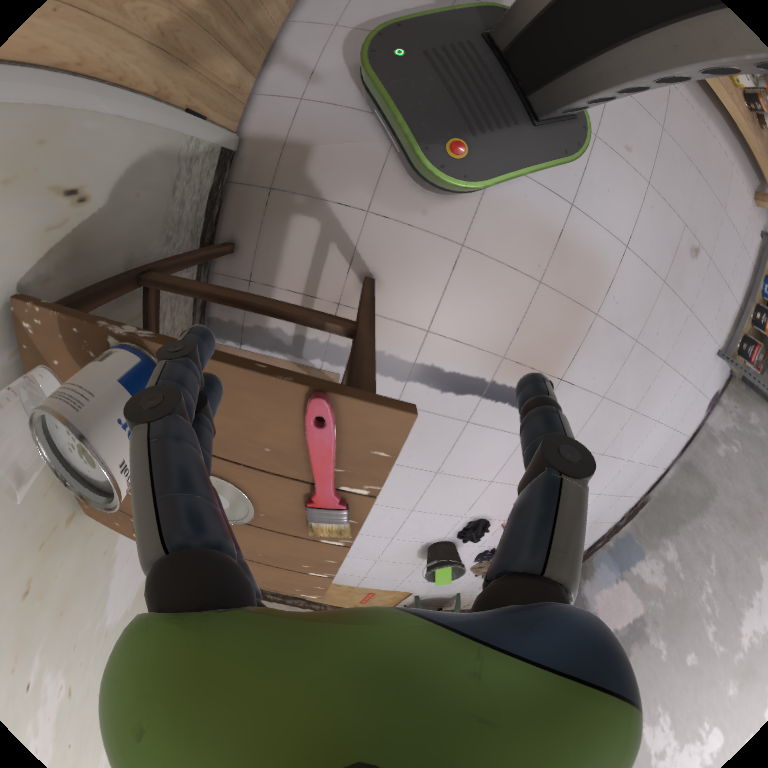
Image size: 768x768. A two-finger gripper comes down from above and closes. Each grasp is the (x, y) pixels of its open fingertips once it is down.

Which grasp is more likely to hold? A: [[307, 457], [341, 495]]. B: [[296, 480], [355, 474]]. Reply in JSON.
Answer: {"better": "B", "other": "finger_hits_object"}

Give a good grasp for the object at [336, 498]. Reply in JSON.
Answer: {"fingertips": [[305, 476], [345, 479]]}

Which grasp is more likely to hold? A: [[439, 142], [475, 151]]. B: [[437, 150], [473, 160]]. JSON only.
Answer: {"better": "A", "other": "slips"}

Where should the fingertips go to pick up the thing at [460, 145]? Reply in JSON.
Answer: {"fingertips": [[448, 138], [466, 157]]}

